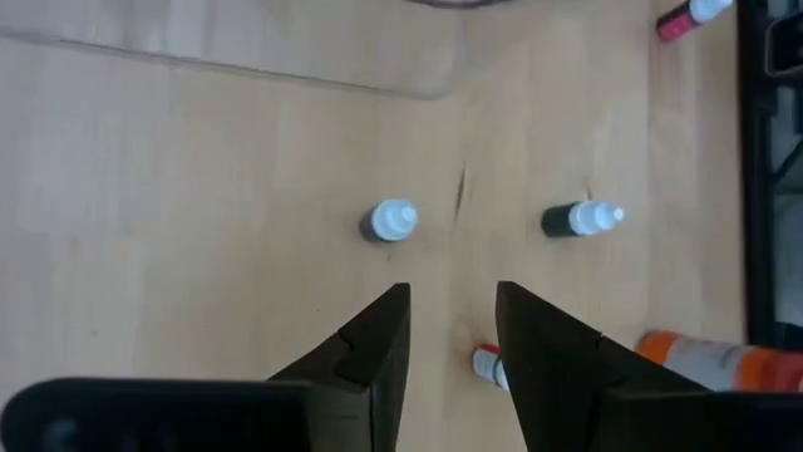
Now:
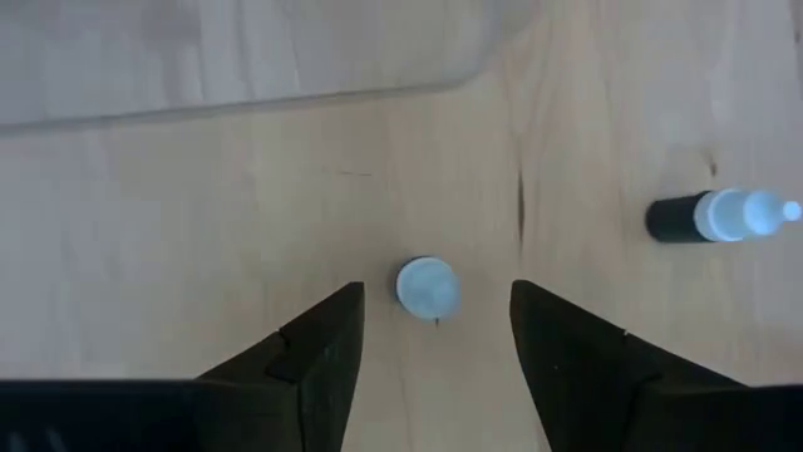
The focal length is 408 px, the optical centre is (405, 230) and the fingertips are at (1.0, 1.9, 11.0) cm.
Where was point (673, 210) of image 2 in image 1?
[557, 213]
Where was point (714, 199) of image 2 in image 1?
[580, 206]
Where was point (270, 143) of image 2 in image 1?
[296, 109]
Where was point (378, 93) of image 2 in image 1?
[378, 91]
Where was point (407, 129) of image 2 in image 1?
[392, 121]
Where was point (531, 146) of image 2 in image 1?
[473, 153]
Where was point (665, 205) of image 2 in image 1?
[554, 210]
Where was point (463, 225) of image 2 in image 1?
[419, 197]
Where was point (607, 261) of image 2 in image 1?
[512, 242]
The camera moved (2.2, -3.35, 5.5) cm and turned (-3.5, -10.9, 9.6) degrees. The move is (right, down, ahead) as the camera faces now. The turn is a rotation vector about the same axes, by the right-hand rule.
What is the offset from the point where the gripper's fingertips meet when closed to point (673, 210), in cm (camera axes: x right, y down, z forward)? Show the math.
Same point in image 1: (557, 213)
Lens distortion: small
Without the rotation = (557, 213) rotated by (3.5, 10.9, -9.6) degrees = (647, 150)
Disparity in y = 150 − 210 = -60 px
Pixels from centre = 150 − 230 = -80 px
Depth = (focal length × move down − pixels from centre × move ahead) ÷ disparity = (408 × (-3.35) − (-80) × 5.5) ÷ (-60) = (-1366.8 − (-440)) ÷ (-60) = -926.8 ÷ (-60) = 15.4 cm
Right of the camera = (x − centre x) × depth ÷ focal length = (673 − 405) × 15.4 ÷ 408 = 10.1 cm
Down from the camera = (y − centre y) × depth ÷ focal length = (210 − 230) × 15.4 ÷ 408 = -0.8 cm
From the fingertips = (right, down, depth) − fingertips = (10.1, -0.8, 15.4) − (1.0, 1.9, 11.0) = (9.1, -2.7, 4.4) cm
If I closed now, would that point be between the fingertips? no
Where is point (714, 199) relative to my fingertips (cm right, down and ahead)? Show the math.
Same point in image 1: (580, 206)
Lens distortion: small
Without the rotation = (580, 206) rotated by (3.5, 10.9, -9.6) degrees = (673, 138)
Disparity in y = 138 − 199 = -61 px
Pixels from centre = 138 − 230 = -92 px
Depth = (focal length × move down − pixels from centre × move ahead) ÷ disparity = (408 × (-3.35) − (-92) × 5.5) ÷ (-61) = (-1366.8 − (-506)) ÷ (-61) = -860.8 ÷ (-61) = 14.1 cm
Right of the camera = (x − centre x) × depth ÷ focal length = (714 − 405) × 14.1 ÷ 408 = 10.7 cm
Down from the camera = (y − centre y) × depth ÷ focal length = (199 − 230) × 14.1 ÷ 408 = -1.1 cm
From the fingertips = (right, down, depth) − fingertips = (10.7, -1.1, 14.1) − (1.0, 1.9, 11.0) = (9.7, -3.0, 3.1) cm
If I closed now, would that point be between the fingertips? no
